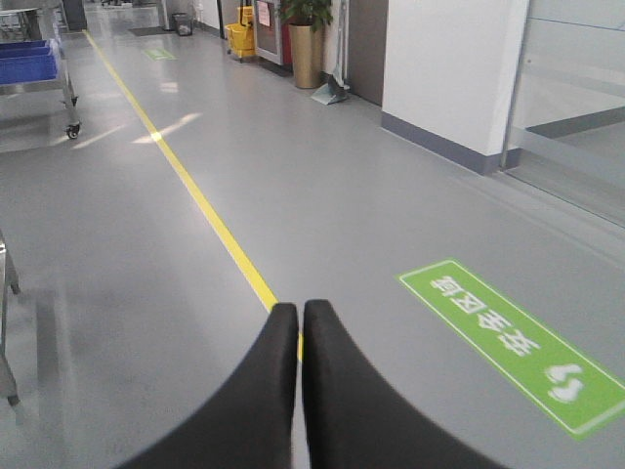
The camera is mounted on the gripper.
1. Give me the depth of the potted plant at (x=306, y=55).
404 centimeters
2. Which of the two, the point at (x=289, y=199) or the point at (x=148, y=118), is further from the camera?
The point at (x=148, y=118)
3. How much distance separates the camera from the point at (x=188, y=128)?
328 centimeters
4. Compute the depth of the point at (x=578, y=155) in camera coordinates.
219 centimeters
5. need distance the potted plant at (x=306, y=55) to the point at (x=60, y=192)
237 centimeters
6. Range to the point at (x=106, y=279)?
178 centimeters
7. What's the distance from my viewpoint to the point at (x=205, y=166)?
269 centimeters
